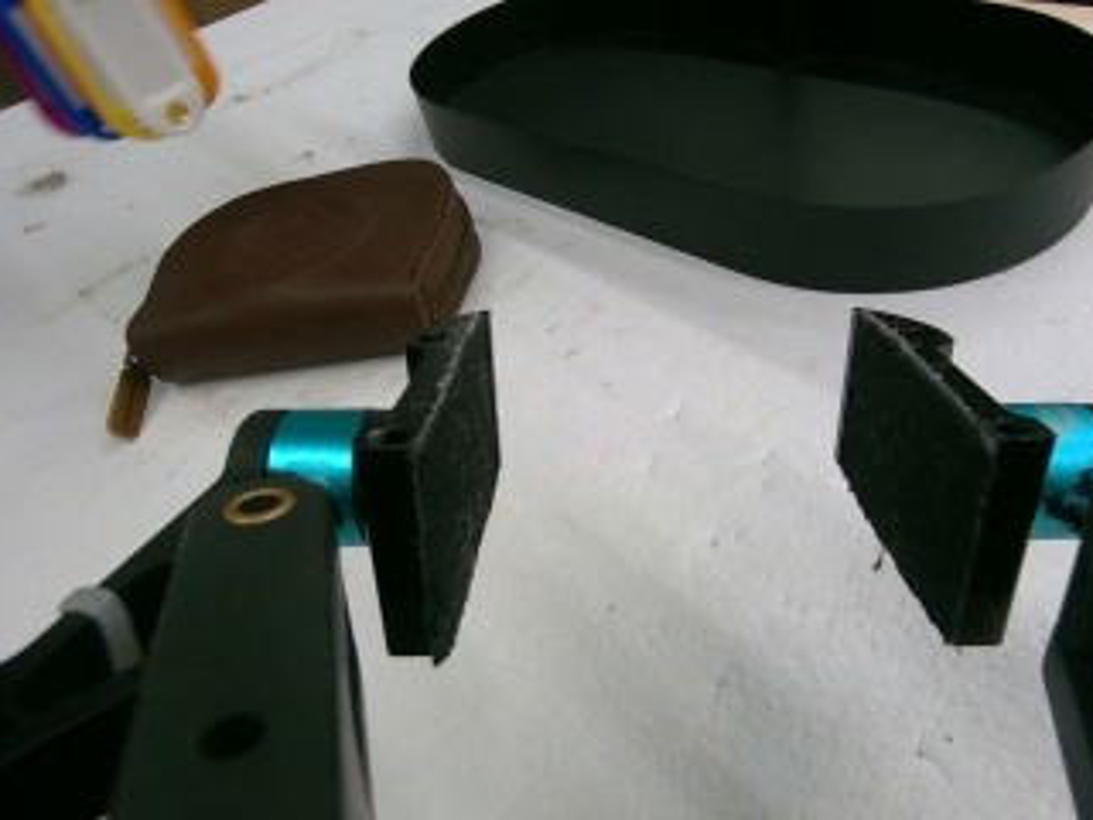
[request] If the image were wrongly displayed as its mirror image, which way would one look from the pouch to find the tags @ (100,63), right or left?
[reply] Right.
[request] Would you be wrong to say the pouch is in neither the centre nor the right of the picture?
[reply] No.
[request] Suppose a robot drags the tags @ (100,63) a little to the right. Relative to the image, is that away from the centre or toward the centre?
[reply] Toward the centre.
